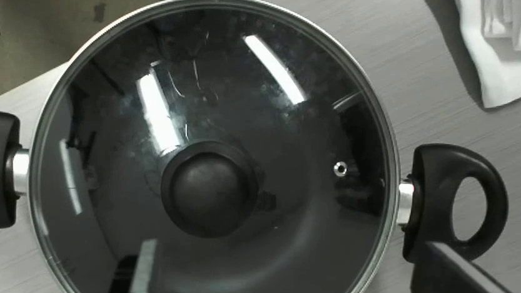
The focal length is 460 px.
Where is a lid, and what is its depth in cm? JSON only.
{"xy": [212, 149], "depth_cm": 26.8}
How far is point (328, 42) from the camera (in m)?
0.291
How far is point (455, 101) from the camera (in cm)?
40.4
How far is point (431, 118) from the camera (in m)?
0.407
